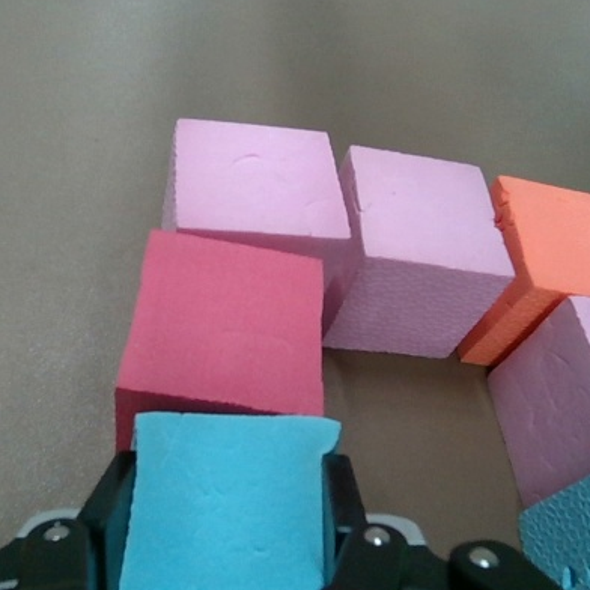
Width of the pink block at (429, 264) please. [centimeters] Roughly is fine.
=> Roughly 6 centimeters
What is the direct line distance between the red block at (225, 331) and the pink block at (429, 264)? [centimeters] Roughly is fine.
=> Roughly 8 centimeters
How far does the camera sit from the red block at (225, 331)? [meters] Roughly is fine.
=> Roughly 0.17 meters
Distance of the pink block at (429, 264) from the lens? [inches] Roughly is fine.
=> Roughly 8 inches
